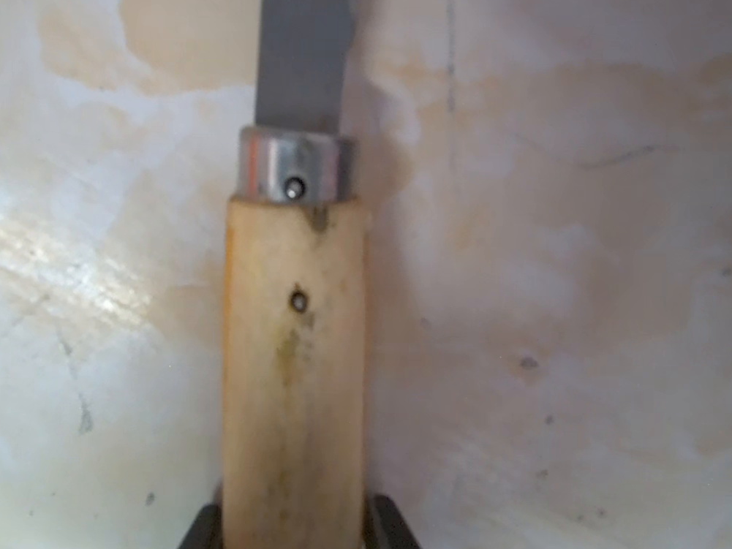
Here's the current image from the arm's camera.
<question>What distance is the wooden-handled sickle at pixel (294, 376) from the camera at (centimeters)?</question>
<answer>It's 6.8 cm away.</answer>
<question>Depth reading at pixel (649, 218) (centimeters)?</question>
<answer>It's roughly 9.1 cm from the lens.</answer>
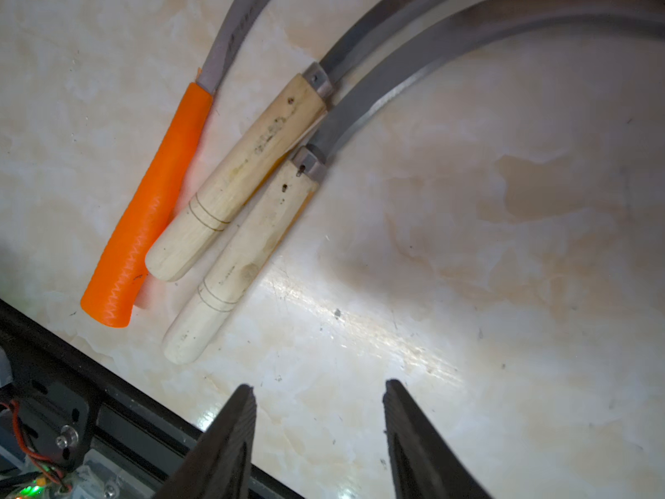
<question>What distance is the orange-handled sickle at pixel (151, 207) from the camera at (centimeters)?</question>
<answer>It's 16.0 cm away.</answer>
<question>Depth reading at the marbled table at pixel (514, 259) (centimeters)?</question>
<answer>It's roughly 14.7 cm from the lens.</answer>
